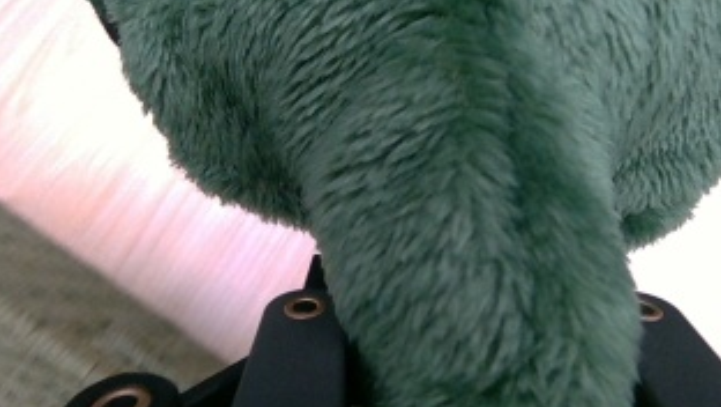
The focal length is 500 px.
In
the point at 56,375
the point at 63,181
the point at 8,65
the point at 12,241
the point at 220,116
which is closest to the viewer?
the point at 220,116

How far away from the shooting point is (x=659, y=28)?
0.070 meters

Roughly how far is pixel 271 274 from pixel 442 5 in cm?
24.7

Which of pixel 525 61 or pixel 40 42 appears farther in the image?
pixel 40 42

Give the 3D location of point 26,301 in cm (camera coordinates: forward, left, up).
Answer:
(18.9, 11.9, -3.5)

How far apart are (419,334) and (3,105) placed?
0.377 meters

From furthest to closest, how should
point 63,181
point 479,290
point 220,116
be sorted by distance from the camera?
point 63,181
point 220,116
point 479,290

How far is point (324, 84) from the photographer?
70 millimetres

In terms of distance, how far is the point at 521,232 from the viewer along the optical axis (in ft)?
0.200

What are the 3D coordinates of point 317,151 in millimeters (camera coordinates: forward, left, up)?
(72, 6, 7)

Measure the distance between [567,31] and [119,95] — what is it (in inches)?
13.08

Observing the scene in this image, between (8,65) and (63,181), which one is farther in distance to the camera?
(8,65)

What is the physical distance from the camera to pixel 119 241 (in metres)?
0.308

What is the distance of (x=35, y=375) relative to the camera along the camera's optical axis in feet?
0.931

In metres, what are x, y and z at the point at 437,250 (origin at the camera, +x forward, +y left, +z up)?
(0.062, -0.010, -0.006)

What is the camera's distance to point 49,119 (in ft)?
1.105

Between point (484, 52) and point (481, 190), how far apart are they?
0.018 m

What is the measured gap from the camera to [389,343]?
0.067 metres

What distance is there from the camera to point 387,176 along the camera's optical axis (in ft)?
0.217

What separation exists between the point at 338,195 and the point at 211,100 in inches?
1.08

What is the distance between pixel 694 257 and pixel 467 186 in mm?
283

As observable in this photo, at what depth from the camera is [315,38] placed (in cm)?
6.9

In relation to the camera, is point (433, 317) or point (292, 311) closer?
point (433, 317)
